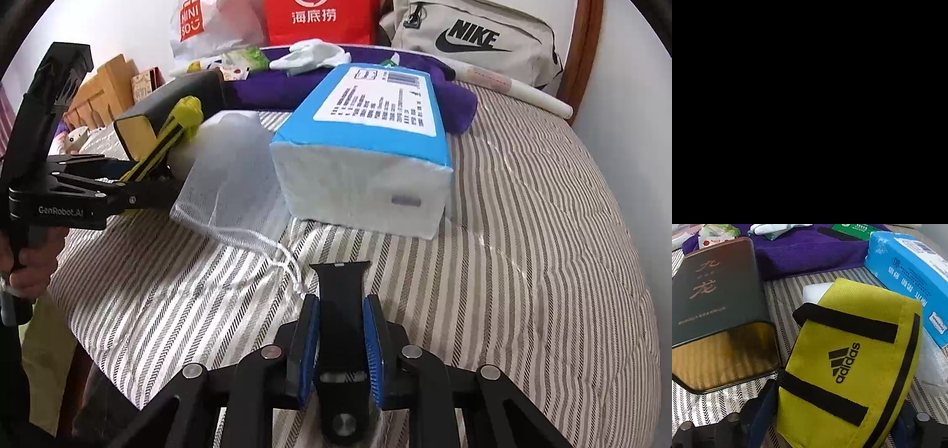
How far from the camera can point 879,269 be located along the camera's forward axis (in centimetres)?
20.0

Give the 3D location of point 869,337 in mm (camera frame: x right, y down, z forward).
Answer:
(31, 1, 87)

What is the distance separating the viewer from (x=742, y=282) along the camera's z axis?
0.100 metres

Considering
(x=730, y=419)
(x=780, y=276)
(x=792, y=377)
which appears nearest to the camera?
(x=730, y=419)

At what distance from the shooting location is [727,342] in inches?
3.37

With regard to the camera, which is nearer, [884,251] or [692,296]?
[692,296]

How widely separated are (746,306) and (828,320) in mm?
47

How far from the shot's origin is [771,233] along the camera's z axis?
243 millimetres

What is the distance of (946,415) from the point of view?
11.1 centimetres

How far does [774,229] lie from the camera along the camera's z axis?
23.8 cm

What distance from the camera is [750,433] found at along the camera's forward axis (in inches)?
2.66

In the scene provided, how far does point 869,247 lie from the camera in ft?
0.662

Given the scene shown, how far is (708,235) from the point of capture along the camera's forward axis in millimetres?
188

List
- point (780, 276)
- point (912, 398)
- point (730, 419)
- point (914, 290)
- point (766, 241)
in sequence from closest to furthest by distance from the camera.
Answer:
point (730, 419), point (912, 398), point (914, 290), point (780, 276), point (766, 241)

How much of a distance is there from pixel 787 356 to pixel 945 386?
0.154m

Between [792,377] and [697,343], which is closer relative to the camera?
[697,343]

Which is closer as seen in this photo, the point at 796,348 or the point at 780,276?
the point at 796,348

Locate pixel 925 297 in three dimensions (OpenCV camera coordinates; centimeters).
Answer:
(11.6, -4.0, 14.7)

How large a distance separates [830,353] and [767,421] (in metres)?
0.052

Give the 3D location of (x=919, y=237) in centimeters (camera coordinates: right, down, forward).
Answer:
(31.3, -29.3, 38.1)

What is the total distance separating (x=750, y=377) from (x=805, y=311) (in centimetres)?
6.5

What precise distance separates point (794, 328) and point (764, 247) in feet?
0.527

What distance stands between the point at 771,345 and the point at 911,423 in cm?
8.7
